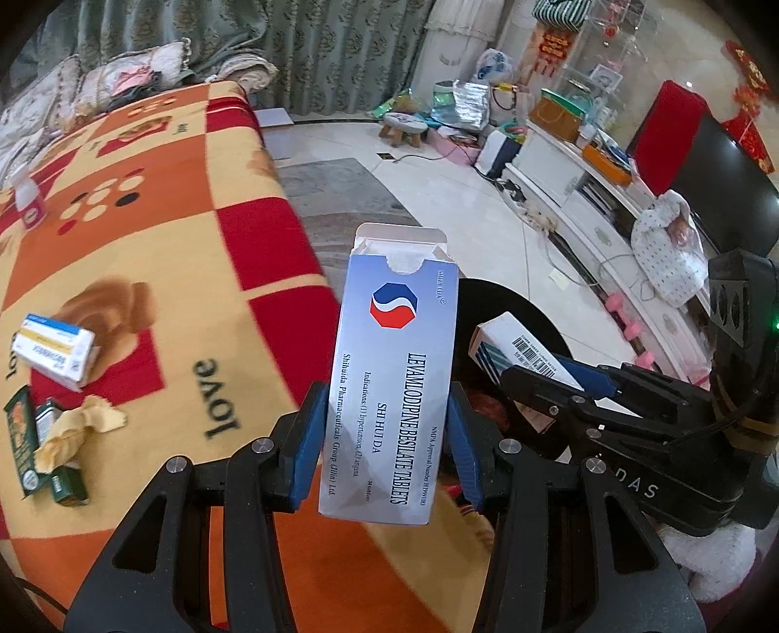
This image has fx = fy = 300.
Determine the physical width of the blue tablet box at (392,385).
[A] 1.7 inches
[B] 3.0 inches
[A] 1.7 inches

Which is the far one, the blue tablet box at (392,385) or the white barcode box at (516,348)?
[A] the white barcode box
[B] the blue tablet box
[A] the white barcode box

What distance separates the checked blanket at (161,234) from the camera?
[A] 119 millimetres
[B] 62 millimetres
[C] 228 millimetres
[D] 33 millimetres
[C] 228 millimetres

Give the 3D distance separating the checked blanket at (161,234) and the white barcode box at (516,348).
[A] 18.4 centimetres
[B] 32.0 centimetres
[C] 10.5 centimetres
[B] 32.0 centimetres

